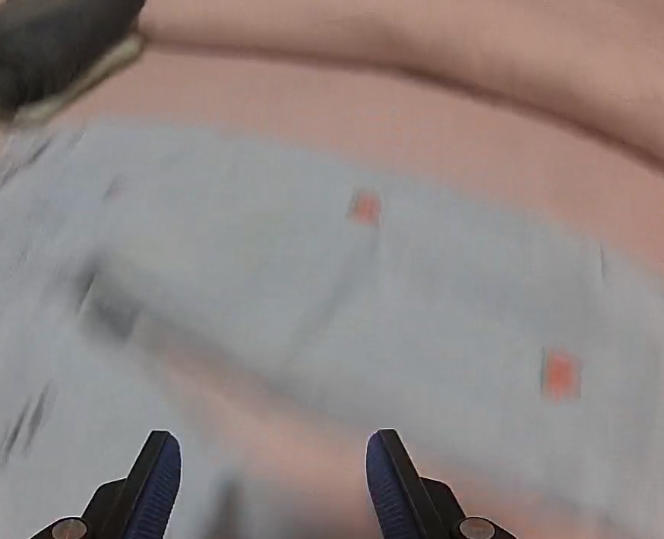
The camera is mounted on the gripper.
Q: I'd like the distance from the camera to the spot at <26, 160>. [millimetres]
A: 254
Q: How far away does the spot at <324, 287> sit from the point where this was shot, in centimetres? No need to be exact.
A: 17
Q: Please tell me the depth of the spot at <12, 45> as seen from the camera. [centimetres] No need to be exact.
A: 27
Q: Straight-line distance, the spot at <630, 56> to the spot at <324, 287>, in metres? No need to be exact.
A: 0.24
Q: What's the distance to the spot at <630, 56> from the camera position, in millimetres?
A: 226
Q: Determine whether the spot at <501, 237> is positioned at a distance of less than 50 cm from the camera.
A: Yep
